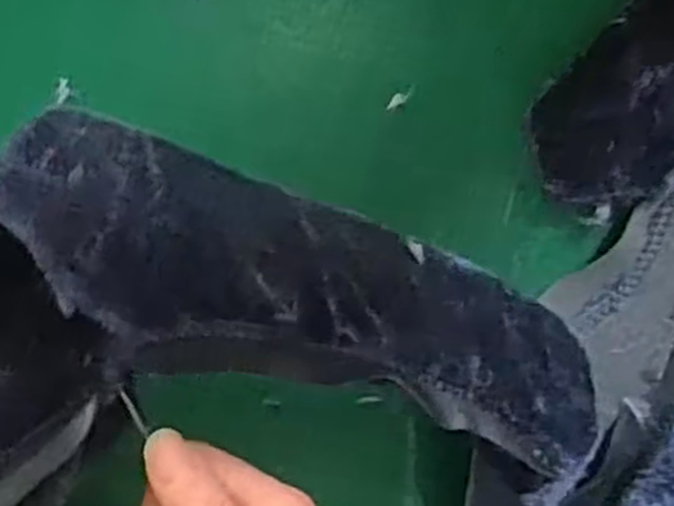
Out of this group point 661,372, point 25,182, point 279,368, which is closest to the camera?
point 25,182

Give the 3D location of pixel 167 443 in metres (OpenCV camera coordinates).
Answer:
(-0.053, 0.060, 0.278)

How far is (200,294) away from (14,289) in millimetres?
63

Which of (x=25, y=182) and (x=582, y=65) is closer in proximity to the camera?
(x=25, y=182)

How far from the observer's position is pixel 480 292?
417mm

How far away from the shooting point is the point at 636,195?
483 mm

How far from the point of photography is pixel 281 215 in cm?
36.1

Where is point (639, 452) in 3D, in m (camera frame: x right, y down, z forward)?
(0.160, 0.105, 0.469)

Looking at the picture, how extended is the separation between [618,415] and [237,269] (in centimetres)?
24.9

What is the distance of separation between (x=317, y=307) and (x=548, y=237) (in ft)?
0.616

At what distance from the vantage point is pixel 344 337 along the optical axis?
13.62 inches

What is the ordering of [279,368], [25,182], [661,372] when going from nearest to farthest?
[25,182] < [279,368] < [661,372]

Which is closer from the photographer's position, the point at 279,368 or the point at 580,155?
the point at 279,368

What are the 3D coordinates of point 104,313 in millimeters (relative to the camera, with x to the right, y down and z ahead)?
(-74, 19, 281)

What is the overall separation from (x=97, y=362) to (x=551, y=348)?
232mm

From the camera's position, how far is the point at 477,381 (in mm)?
381

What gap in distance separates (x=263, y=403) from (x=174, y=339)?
17.3 centimetres

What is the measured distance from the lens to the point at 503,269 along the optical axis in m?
0.477

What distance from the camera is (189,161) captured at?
0.341 meters

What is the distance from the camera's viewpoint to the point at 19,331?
28.1 centimetres

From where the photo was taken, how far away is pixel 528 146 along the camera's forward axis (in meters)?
0.482

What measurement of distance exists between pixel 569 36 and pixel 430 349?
21.0cm
